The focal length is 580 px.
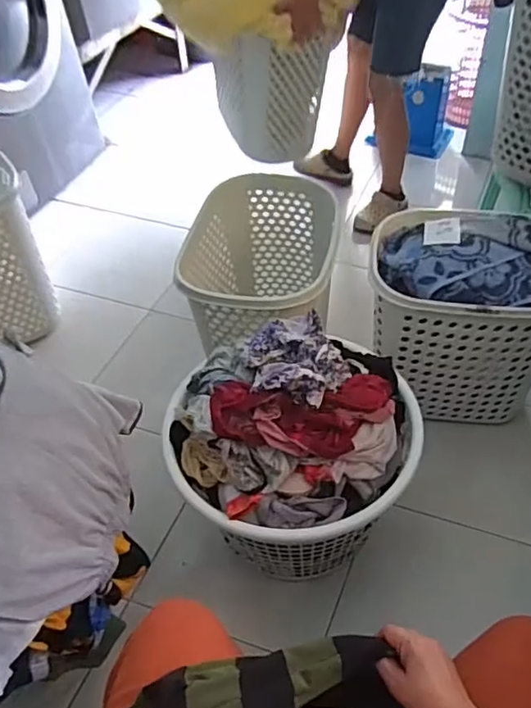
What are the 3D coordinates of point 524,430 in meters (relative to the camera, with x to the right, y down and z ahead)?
(0.637, 0.198, 1.339)

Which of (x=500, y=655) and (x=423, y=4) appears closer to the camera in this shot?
(x=500, y=655)

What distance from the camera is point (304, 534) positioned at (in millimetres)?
906

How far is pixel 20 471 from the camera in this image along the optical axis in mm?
724

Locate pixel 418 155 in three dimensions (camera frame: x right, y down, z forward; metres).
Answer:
(0.586, -0.699, 2.264)

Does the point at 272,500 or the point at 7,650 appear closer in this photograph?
the point at 7,650

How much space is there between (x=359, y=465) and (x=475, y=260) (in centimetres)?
47.3

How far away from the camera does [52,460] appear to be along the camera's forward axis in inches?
30.06

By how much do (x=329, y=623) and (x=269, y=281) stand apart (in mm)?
896

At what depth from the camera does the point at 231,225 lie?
4.825 feet

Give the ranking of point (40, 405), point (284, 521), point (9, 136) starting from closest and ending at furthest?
point (40, 405)
point (284, 521)
point (9, 136)

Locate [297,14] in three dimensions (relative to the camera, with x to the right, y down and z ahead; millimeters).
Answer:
(89, -746, 1489)

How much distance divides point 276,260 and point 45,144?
101.6cm

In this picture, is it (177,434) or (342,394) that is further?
(177,434)

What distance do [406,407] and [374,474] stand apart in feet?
0.528

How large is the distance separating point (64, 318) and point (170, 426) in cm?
82.1

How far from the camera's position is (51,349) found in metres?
1.702

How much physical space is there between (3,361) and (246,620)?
2.186 feet

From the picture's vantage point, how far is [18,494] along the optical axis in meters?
0.712

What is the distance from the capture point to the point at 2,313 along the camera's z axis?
1.577m

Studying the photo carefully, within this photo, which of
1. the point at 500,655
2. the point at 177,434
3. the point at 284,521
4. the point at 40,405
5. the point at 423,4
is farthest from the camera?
the point at 423,4

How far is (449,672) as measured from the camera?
52.1cm

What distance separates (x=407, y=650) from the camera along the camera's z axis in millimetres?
537
